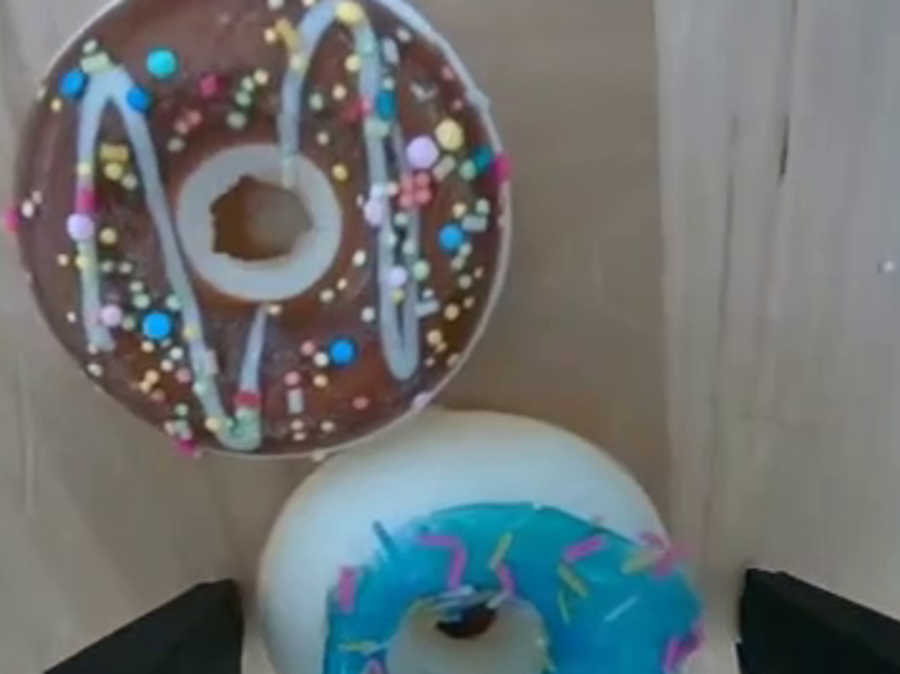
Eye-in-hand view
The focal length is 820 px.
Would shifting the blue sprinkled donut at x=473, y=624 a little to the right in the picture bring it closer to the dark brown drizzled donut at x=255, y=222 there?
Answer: no
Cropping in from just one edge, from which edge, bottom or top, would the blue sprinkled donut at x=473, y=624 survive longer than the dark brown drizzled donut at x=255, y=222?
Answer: top
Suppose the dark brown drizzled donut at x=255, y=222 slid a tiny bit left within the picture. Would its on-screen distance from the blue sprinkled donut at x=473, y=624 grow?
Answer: yes
